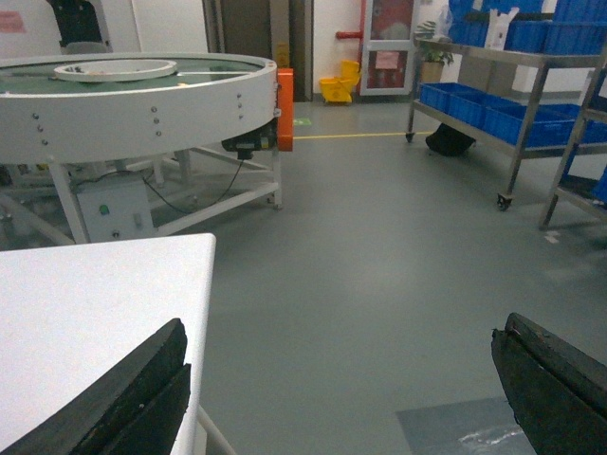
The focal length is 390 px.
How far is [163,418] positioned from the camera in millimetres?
87

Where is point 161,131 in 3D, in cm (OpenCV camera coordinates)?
(-57.2, -40.4, 145.2)

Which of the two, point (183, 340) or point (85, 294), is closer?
point (183, 340)

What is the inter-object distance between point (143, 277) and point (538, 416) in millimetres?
542

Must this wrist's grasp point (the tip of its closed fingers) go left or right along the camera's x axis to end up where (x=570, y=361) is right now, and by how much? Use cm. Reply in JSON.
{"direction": "right", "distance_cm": 4.4}

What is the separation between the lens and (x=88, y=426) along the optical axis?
64mm

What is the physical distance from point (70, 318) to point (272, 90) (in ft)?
5.46

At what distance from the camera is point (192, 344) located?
1.430ft

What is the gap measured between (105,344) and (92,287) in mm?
123

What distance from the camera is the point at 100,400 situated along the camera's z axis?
0.231 feet

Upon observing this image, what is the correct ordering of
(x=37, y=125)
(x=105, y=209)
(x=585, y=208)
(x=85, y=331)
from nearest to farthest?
1. (x=85, y=331)
2. (x=37, y=125)
3. (x=105, y=209)
4. (x=585, y=208)

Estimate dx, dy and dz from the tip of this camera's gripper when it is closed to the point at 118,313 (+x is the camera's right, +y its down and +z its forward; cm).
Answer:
(-25.2, 7.3, 38.0)

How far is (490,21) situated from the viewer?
8.212 feet

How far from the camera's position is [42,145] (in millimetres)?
1334

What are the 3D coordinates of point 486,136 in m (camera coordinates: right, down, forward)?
(1.149, -0.673, 2.533)

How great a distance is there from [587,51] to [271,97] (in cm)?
175.0

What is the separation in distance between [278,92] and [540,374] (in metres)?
2.09

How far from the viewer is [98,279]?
1.775 feet

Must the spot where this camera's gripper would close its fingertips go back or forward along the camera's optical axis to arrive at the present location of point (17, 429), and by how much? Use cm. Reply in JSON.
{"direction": "forward", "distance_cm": 24.7}

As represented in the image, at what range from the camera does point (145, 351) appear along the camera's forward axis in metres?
0.09

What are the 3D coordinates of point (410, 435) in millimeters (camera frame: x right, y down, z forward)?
(291, 593, 1140)

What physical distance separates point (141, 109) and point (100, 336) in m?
1.17

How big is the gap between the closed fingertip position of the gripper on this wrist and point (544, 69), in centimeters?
245.5

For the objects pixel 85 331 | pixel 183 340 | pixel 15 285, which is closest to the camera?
pixel 183 340

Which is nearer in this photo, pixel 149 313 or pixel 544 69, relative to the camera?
pixel 149 313

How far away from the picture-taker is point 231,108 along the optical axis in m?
1.63

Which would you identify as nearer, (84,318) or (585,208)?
(84,318)
